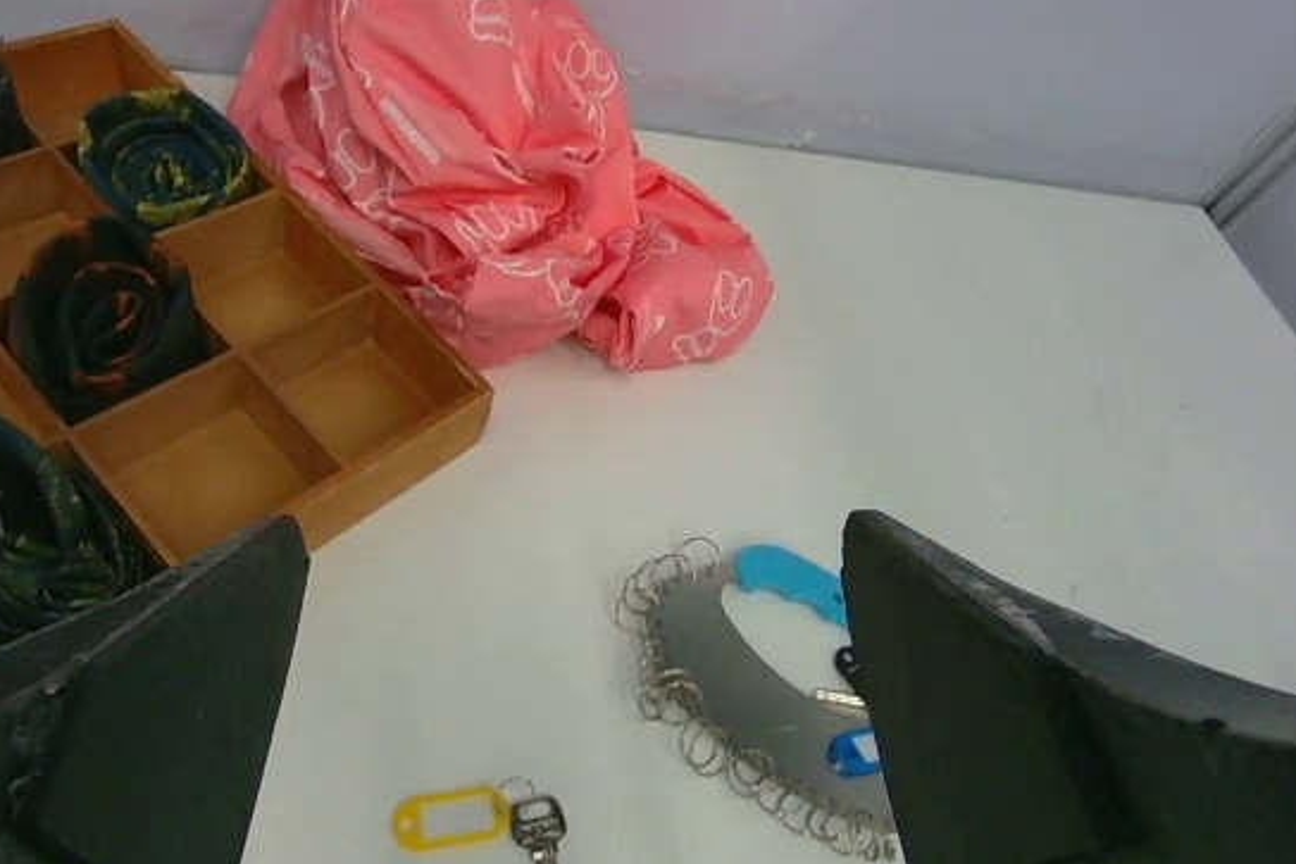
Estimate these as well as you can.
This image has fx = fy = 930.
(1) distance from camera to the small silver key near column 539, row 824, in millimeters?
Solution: 395 millimeters
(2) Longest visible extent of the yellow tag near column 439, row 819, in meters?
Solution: 0.048 meters
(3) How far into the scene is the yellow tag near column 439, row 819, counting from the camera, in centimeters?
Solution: 38.7 centimeters
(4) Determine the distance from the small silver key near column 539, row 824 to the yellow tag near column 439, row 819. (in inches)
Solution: 1.7 inches
